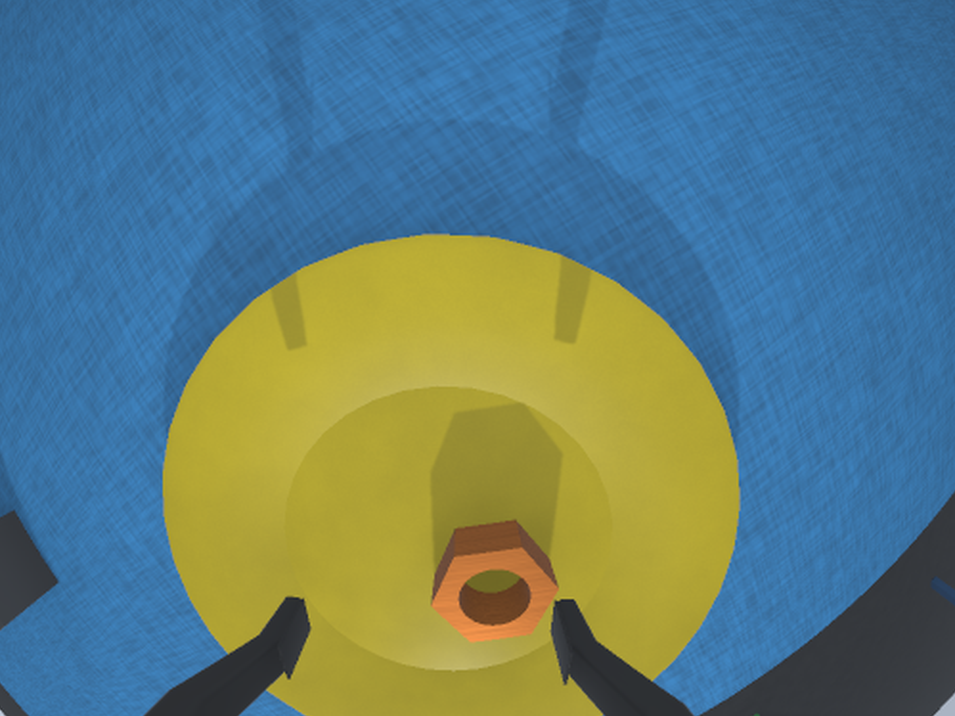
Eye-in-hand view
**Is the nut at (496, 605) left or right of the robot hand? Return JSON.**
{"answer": "right"}

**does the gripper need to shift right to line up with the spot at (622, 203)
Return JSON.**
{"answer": true}

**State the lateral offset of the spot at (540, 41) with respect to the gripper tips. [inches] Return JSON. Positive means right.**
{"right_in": 1.5}

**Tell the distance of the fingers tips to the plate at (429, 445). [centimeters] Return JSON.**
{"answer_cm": 5.9}

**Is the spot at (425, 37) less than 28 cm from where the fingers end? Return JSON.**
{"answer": true}

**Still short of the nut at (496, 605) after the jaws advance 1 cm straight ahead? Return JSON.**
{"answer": true}

